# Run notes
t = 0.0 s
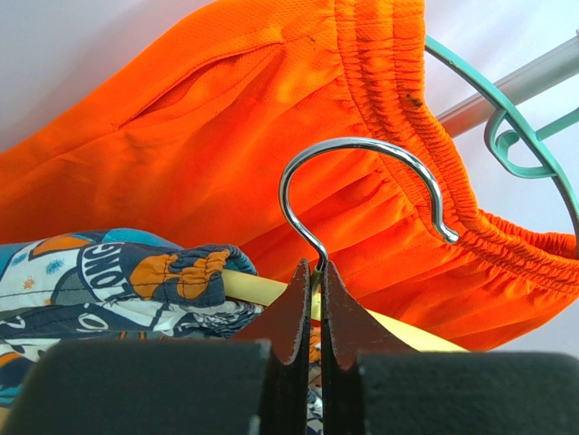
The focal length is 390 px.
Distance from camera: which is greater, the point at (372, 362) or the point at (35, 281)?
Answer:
The point at (35, 281)
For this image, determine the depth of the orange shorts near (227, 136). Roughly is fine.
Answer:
Roughly 27 cm
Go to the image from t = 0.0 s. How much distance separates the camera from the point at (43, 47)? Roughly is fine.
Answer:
Roughly 28 cm
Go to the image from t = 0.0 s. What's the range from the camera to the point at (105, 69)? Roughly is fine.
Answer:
Roughly 30 cm
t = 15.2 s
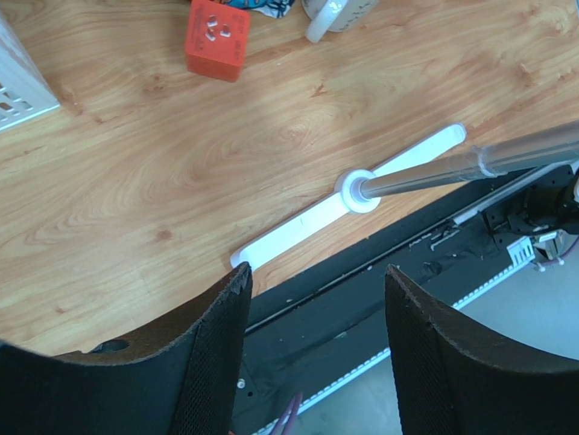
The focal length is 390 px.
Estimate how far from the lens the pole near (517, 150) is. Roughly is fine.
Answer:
Roughly 24 cm
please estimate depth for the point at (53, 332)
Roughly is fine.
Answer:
Roughly 44 cm
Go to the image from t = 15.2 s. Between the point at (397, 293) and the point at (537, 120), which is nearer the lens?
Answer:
The point at (397, 293)
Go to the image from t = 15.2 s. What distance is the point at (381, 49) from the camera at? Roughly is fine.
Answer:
Roughly 53 cm
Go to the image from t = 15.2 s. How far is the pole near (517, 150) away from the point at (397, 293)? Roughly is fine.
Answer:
Roughly 18 cm
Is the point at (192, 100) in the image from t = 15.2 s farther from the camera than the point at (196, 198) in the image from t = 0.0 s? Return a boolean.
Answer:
True
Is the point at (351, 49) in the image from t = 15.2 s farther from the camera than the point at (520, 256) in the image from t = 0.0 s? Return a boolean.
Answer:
True
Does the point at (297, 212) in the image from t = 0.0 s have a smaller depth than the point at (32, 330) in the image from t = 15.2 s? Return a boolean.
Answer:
True
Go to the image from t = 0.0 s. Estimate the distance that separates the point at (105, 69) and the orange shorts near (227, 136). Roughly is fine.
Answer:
Roughly 11 cm
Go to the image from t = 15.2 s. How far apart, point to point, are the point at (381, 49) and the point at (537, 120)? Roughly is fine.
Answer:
Roughly 30 cm
